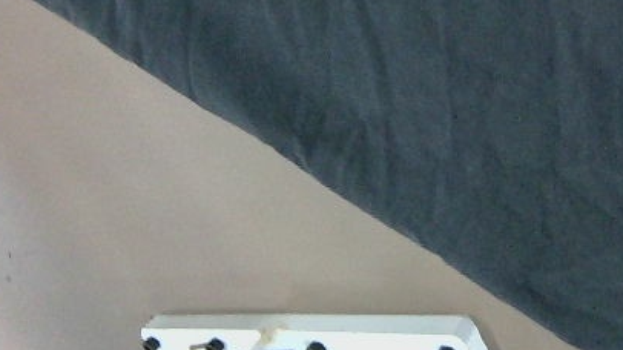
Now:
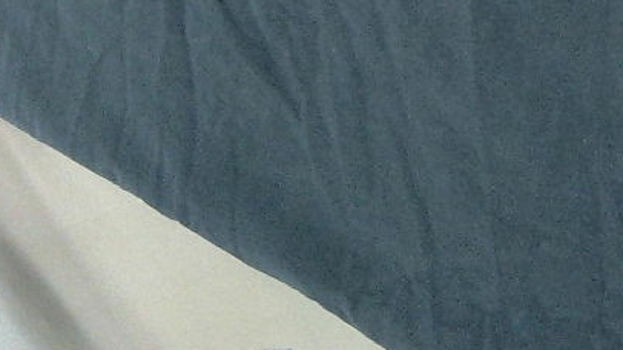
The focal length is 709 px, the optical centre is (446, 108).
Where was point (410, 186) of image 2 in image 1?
[362, 19]
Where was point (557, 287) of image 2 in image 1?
[510, 129]
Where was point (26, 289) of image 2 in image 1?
out of view
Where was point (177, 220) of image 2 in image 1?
[131, 60]
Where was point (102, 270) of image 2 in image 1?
[66, 119]
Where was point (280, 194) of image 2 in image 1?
[232, 30]
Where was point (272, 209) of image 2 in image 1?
[225, 47]
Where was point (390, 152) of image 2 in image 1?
out of view
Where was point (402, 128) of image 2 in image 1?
out of view
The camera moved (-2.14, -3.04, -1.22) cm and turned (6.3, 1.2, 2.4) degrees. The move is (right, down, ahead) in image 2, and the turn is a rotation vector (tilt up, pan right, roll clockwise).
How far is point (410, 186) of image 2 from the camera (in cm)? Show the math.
Same point in image 1: (362, 19)
Lens distortion: small
Without the rotation = (362, 19) rotated by (-6.3, -1.2, -2.4) degrees = (346, 101)
Parallax in y = 101 - 186 = -85 px
Pixels from centre = 101 - 108 = -7 px
Depth = (focal length · move down - pixels from centre · move ahead) / parallax = (709 · (-3.04) - (-7) · (-1.22)) / (-85) = (-2155.36 - 8.54) / (-85) = -2163.9 / (-85) = 25.5 cm
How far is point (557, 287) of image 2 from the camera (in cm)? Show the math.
Same point in image 1: (510, 129)
Lens distortion: small
Without the rotation = (510, 129) rotated by (-6.3, -1.2, -2.4) degrees = (498, 205)
Parallax in y = 205 - 287 = -82 px
Pixels from centre = 205 - 108 = 97 px
Depth = (focal length · move down - pixels from centre · move ahead) / parallax = (709 · (-3.04) - 97 · (-1.22)) / (-82) = (-2155.36 - (-118.34)) / (-82) = -2037.02 / (-82) = 24.8 cm
